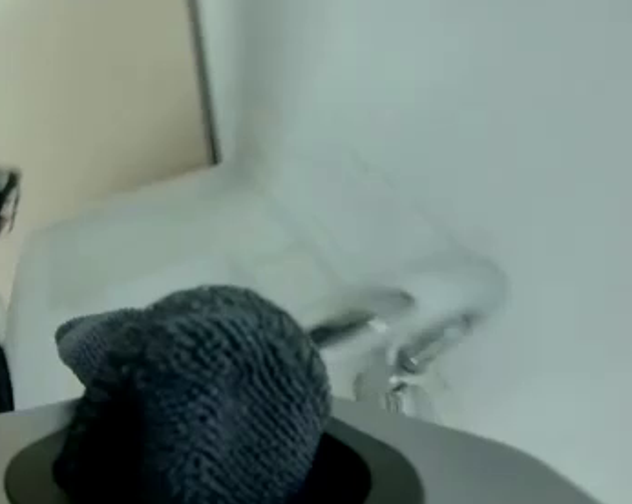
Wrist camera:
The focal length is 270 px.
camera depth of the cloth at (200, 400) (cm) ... 5
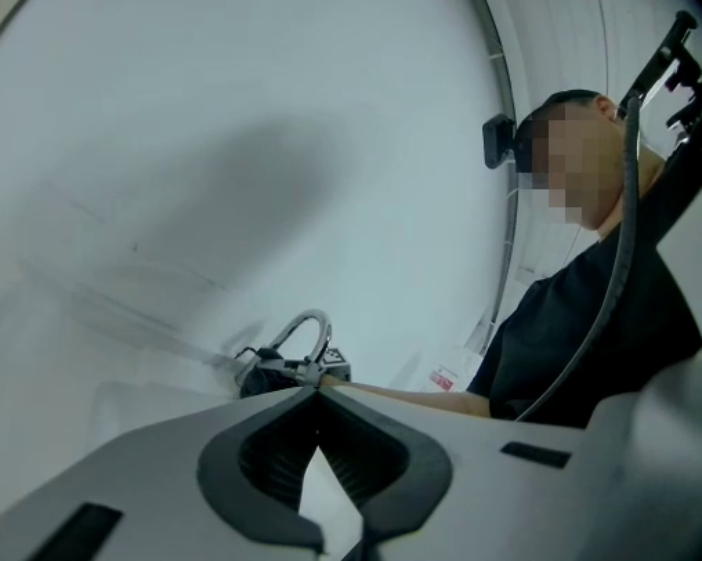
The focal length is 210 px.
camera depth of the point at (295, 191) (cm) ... 41
